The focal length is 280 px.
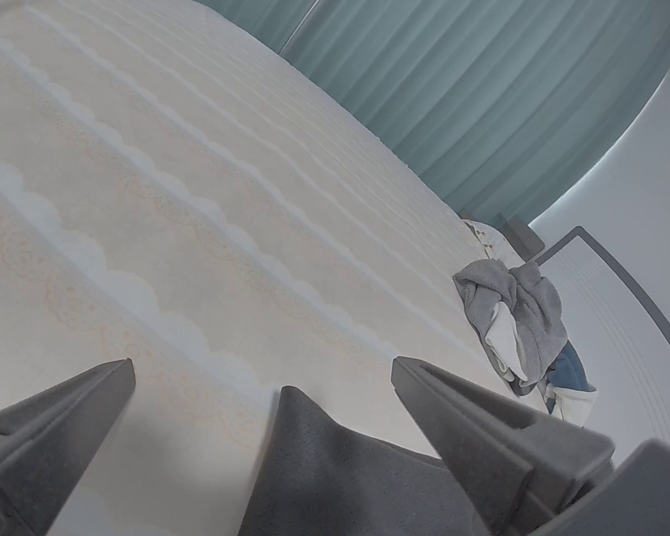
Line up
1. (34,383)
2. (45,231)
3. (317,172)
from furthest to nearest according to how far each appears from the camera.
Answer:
(317,172), (45,231), (34,383)

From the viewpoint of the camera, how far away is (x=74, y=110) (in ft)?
0.362

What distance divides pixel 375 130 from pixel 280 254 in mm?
1418

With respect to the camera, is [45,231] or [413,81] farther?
[413,81]

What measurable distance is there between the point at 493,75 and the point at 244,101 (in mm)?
1465

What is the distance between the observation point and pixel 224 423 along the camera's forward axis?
101 millimetres

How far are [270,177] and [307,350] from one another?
0.521 feet

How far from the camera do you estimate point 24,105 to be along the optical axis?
0.266 feet

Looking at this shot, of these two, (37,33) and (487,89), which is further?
(487,89)

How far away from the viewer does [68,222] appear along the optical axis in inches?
3.38

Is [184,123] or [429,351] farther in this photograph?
[429,351]

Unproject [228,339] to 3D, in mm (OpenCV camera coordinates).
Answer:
(-48, 35, 123)

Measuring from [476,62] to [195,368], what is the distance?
1.664 meters

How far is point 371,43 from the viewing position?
113.8 centimetres

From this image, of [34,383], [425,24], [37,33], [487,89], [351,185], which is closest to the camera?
[34,383]

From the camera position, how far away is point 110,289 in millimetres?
91

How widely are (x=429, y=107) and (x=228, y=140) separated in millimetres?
1412

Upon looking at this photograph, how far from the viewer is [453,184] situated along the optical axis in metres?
1.532

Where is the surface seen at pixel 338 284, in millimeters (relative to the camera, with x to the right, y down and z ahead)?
(3, 12, 220)

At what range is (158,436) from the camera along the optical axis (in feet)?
0.261

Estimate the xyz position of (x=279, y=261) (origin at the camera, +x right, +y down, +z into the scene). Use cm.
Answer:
(-3.6, -0.4, 18.2)

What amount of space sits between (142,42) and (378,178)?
18.83 inches

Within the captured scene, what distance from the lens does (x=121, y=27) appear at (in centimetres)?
20.6
